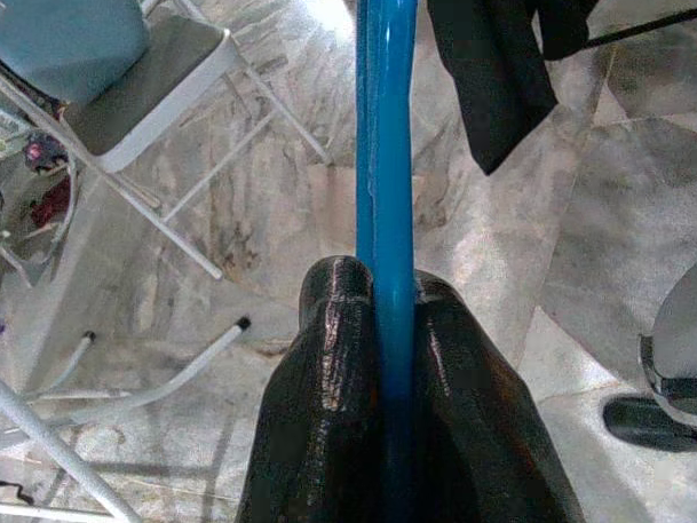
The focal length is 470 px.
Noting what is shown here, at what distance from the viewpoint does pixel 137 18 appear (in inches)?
38.37

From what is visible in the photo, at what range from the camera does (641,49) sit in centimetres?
98.7

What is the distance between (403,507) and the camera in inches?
2.61

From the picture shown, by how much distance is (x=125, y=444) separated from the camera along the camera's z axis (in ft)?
3.282

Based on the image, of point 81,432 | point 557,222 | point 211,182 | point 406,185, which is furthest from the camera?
point 211,182

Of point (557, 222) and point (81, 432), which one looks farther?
point (81, 432)

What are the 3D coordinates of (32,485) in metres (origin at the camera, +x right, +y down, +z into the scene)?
(-0.708, 0.502, 1.037)

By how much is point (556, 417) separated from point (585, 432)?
0.043 m

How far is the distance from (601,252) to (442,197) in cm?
33.0

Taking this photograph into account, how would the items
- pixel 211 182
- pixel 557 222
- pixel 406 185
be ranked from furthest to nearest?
1. pixel 211 182
2. pixel 557 222
3. pixel 406 185

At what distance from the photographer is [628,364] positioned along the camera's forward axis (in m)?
0.717

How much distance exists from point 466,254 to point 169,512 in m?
0.758

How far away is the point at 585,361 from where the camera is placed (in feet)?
2.436

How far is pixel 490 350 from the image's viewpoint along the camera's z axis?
68 millimetres

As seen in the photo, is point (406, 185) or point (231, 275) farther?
point (231, 275)

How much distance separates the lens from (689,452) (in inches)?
24.74

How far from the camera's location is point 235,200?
124.8 cm

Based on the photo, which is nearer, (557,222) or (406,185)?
(406,185)

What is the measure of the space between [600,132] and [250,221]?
0.819 metres

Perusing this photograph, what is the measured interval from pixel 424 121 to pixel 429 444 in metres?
1.143

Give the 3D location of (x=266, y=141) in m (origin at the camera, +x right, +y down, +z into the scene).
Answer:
(-0.236, -0.343, 1.326)

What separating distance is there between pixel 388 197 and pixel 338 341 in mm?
25

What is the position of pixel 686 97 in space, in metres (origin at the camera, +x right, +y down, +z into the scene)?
(0.654, -0.318, 0.899)
